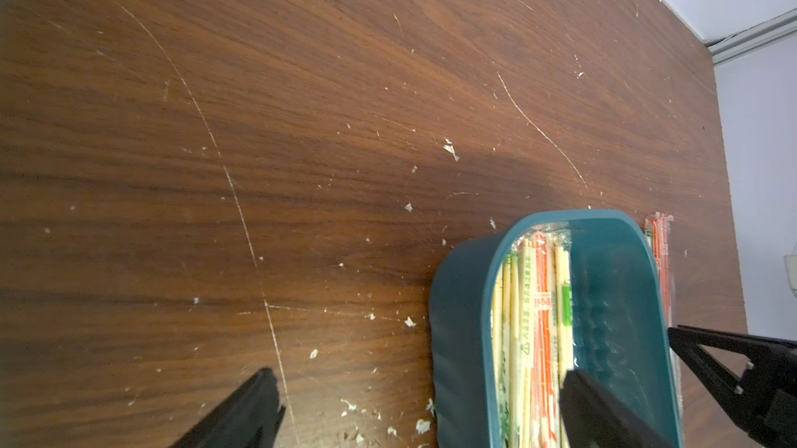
What advance is still needed to bring the fingertips level with the teal storage box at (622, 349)? -> 9.3 cm.
I'm aiming for the teal storage box: left or right from here? -> Right.
